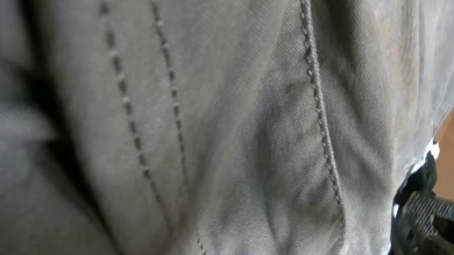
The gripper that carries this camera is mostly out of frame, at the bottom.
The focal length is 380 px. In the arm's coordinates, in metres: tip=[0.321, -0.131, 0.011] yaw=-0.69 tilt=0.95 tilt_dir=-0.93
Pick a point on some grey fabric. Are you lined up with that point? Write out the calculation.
Grey fabric: at (224, 79)
Where the gripper would land, going straight down: (231, 225)
Gap right in the picture: about 0.006 m
Gap up in the picture: about 0.040 m
Picture right, in the arm's axes = (cos(yaw), sin(yaw)) = (cos(-0.69), sin(-0.69)) = (0.771, -0.637)
Picture up, in the arm's axes = (-sin(yaw), cos(yaw)) = (0.637, 0.771)
Move = gap right * picture right + gap up * picture up = 0.006 * (0.771, -0.637) + 0.040 * (0.637, 0.771) = (0.030, 0.027) m
Goal = tip + move = (0.321, -0.131) + (0.030, 0.027) = (0.351, -0.104) m
Length of the move = sqrt(0.030^2 + 0.027^2) = 0.040 m
Lined up (within 0.02 m)? 0.040 >= 0.02, so no
